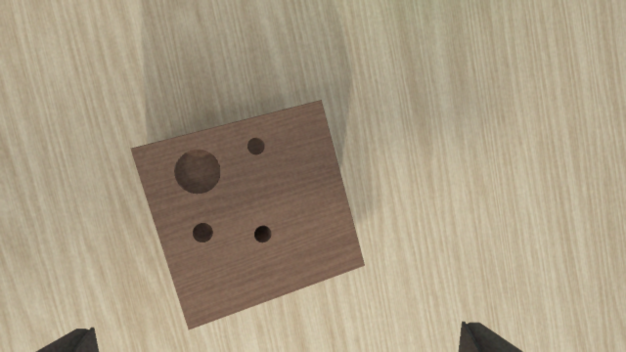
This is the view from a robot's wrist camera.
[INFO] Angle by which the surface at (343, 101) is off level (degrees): 0
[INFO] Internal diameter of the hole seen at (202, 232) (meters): 0.010
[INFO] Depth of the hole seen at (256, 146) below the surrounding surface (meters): 0.006
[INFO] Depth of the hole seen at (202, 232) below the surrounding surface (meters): 0.010
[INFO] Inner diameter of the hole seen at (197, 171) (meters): 0.023
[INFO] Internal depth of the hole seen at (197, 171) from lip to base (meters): 0.009
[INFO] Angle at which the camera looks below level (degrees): 75
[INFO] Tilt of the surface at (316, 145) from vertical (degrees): 90
